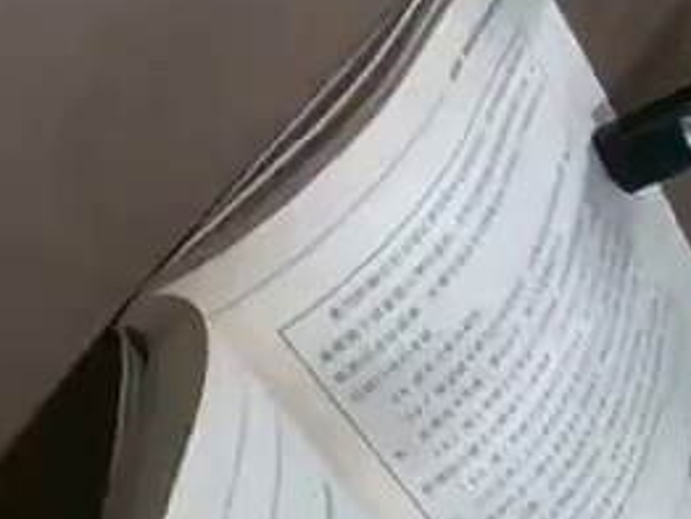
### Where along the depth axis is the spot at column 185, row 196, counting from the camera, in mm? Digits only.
233

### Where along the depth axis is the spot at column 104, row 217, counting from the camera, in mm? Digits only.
220

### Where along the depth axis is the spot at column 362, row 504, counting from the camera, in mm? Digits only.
247

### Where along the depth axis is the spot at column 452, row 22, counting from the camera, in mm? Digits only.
270

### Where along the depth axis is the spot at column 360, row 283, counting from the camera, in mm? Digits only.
238

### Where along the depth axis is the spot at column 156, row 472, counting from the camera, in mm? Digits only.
177

